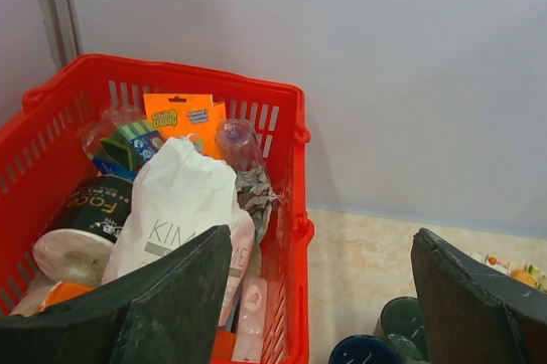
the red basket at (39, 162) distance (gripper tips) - 436 millimeters
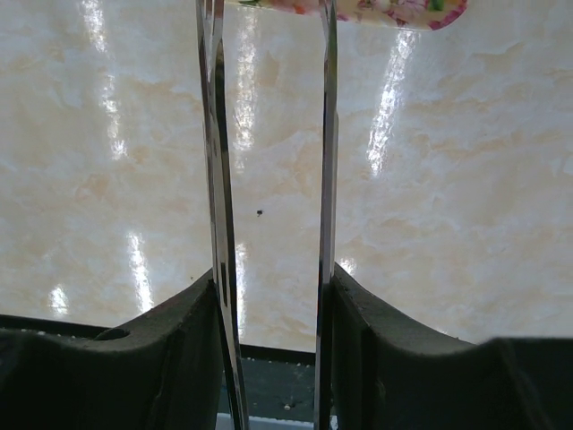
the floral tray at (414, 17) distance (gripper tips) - 155 millimeters
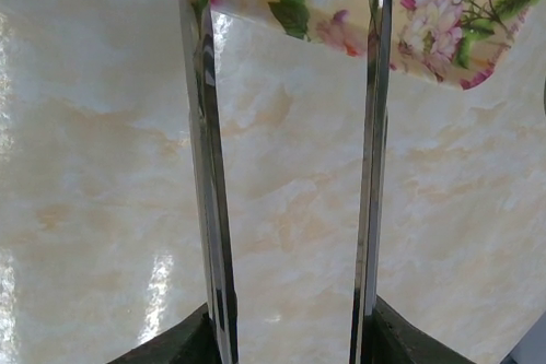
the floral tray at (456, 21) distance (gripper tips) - 161 millimeters
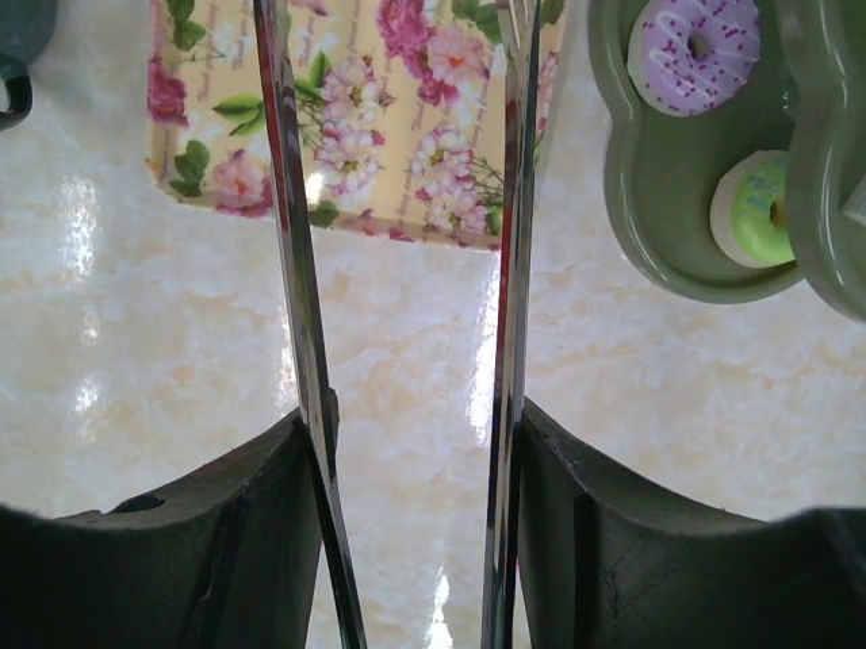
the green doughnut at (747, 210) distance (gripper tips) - 259 millimeters
